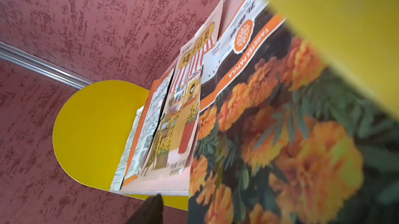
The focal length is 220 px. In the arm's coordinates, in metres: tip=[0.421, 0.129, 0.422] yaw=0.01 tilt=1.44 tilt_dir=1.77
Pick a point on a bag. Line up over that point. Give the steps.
Bag: at (279, 145)
Spot straight below the gripper: (231, 208)
Offset right in the picture ≈ 0.031 m
Offset up in the picture ≈ 0.013 m
Picture right, in the arm's axes = (cos(yaw), sin(yaw)) = (cos(0.01), sin(0.01)) = (1.000, 0.010)
Picture up, in the arm's axes = (-sin(yaw), cos(yaw)) = (-0.010, 1.000)
Move = offset right × picture right + offset up × picture up = 0.031 × (1.000, 0.010) + 0.013 × (-0.010, 1.000) = (0.031, 0.013) m
Target = tip + move = (0.421, 0.129) + (0.031, 0.013) = (0.452, 0.142) m
Length of the move = √(0.031² + 0.013²) = 0.034 m
Lined up before the move (within 0.02 m)? 0.034 ≥ 0.02, so no
